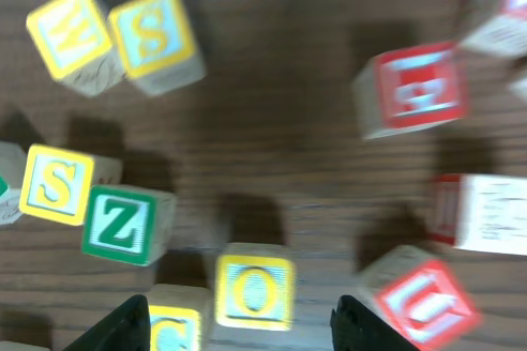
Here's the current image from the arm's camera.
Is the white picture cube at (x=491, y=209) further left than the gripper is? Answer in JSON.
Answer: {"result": false}
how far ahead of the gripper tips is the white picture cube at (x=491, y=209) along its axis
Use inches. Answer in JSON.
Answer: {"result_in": 1.8}
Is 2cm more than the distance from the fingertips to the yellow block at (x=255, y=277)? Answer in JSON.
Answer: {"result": false}
